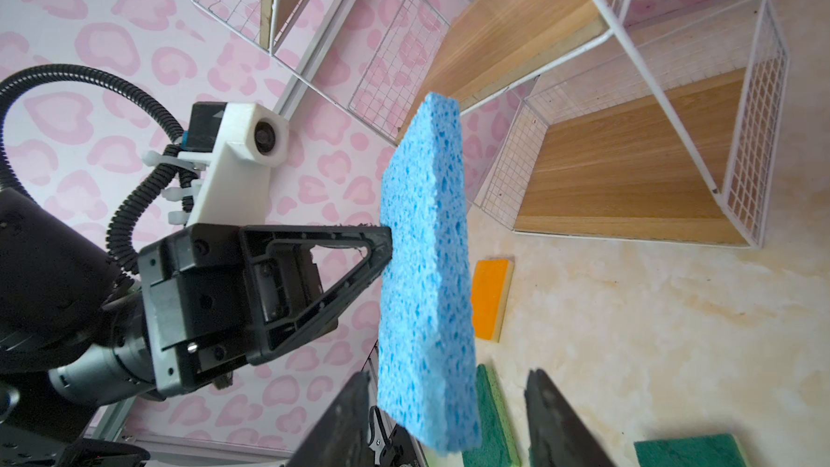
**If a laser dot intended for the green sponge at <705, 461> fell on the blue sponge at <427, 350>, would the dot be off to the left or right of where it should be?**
left

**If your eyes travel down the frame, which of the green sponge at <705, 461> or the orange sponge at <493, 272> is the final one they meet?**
the green sponge

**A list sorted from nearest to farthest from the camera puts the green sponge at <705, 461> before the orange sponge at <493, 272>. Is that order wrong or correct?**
correct

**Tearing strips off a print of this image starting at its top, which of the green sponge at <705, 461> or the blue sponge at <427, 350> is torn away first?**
the blue sponge

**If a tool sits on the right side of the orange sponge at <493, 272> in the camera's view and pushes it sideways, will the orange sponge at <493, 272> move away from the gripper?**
no

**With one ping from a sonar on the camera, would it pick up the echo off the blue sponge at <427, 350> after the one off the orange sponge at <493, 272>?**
no

